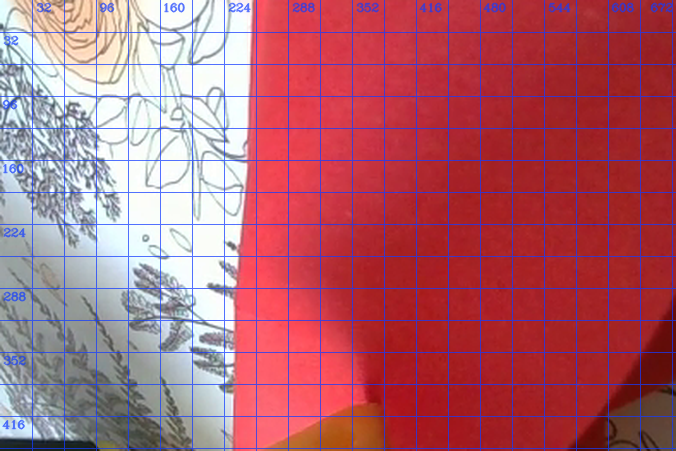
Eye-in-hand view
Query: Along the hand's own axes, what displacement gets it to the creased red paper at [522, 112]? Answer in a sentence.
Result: Getting the fingertips onto the creased red paper at [522, 112] requires moving 0.9 centimetres to the right, 5.4 centimetres up and 1.8 centimetres back.
